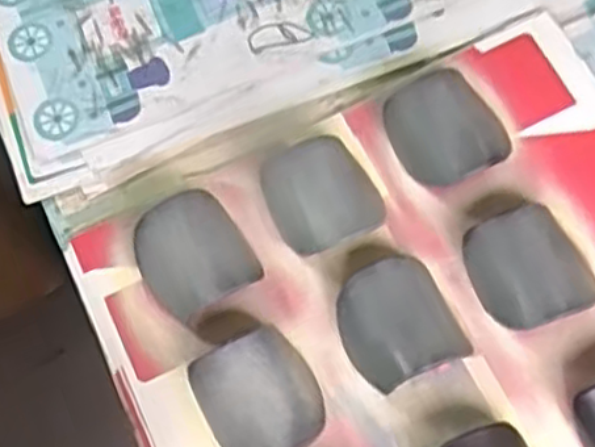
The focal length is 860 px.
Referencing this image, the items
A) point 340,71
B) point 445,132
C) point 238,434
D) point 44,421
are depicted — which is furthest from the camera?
point 44,421

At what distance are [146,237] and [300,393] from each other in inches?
6.81

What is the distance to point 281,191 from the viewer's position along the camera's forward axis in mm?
691

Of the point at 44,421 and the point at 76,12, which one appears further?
the point at 44,421

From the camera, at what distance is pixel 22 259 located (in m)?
1.44

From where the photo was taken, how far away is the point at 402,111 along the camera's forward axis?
0.71 m

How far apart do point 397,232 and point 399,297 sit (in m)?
0.08

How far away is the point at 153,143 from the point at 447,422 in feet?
1.11

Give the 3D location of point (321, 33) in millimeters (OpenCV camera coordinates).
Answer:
(22, -173, 785)

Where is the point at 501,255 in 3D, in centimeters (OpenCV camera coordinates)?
(15.8, 2.5, 67.6)

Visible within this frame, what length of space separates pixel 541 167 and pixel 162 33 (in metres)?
0.36

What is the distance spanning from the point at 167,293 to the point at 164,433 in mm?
107

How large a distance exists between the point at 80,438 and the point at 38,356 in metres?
0.16

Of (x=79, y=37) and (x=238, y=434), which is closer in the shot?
(x=238, y=434)

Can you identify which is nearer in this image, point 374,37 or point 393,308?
point 393,308

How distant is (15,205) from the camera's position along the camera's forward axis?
1347mm

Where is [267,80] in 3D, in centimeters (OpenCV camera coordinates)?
(-2.7, -12.7, 76.6)

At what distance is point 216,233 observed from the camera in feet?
2.20

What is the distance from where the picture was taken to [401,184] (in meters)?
0.73

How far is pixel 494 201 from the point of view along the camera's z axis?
0.72 m

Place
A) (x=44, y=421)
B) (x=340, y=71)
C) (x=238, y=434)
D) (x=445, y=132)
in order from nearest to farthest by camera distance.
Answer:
1. (x=238, y=434)
2. (x=445, y=132)
3. (x=340, y=71)
4. (x=44, y=421)

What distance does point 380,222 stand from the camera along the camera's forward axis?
678mm

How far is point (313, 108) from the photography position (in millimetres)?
758
